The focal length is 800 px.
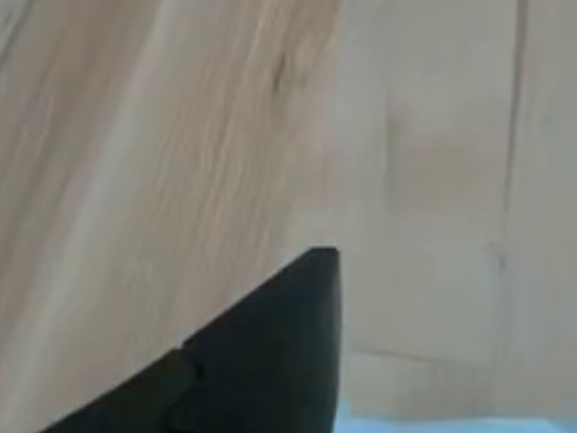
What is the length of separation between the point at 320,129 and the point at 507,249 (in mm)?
49

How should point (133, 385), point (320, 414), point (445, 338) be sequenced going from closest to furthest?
point (133, 385) → point (320, 414) → point (445, 338)

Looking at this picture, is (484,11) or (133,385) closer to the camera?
(133,385)

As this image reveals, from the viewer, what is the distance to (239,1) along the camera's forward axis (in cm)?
19.7

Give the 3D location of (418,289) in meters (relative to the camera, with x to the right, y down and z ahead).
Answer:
(0.026, 0.014, 0.155)

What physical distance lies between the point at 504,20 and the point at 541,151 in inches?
1.51

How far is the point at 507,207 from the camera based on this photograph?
0.528 feet

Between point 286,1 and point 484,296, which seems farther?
point 286,1

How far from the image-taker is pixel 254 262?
163 millimetres

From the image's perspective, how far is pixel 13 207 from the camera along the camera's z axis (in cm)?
17.5

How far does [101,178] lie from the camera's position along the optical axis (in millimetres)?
177

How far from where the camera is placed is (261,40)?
19.0 cm

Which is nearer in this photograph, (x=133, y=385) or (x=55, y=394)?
(x=133, y=385)

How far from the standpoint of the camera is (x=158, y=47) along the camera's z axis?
0.19m

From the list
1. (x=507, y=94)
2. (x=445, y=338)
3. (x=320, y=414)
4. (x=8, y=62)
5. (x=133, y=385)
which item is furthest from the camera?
(x=8, y=62)

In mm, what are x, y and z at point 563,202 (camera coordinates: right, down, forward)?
(57, -3, 160)

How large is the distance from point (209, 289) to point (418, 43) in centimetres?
7.5

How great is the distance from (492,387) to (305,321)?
0.238 ft

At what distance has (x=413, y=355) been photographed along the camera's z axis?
0.489 feet

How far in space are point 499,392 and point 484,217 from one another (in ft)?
0.12

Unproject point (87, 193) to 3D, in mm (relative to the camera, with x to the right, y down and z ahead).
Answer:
(-42, -5, 175)

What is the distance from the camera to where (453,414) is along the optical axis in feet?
0.47

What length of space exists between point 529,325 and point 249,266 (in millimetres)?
56
